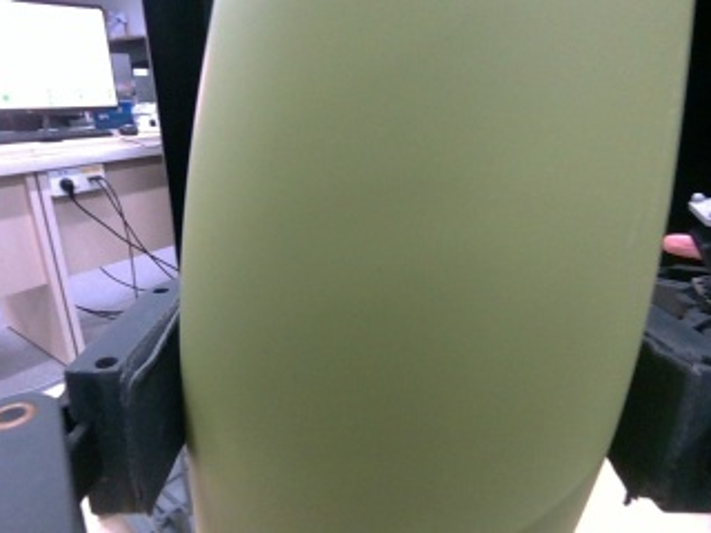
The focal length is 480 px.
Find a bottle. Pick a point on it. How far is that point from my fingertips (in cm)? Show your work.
Where the fingertips would meet: at (380, 298), depth ≈ 11.4 cm
Bottle: at (425, 267), depth ≈ 5.3 cm
Forward = object depth - fingertip depth = 5.3 - 11.4 = -6.1 cm
Right of the fingertips ≈ 0.0 cm
Down from the fingertips ≈ -0.7 cm
Straight-line distance = sqrt(forward^2 + right^2 + down^2) = sqrt((-6.1)^2 + 0.0^2 + (-0.7)^2) = 6.1 cm
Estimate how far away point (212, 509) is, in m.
0.077
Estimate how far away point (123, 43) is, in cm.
475.3
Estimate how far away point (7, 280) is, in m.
1.435
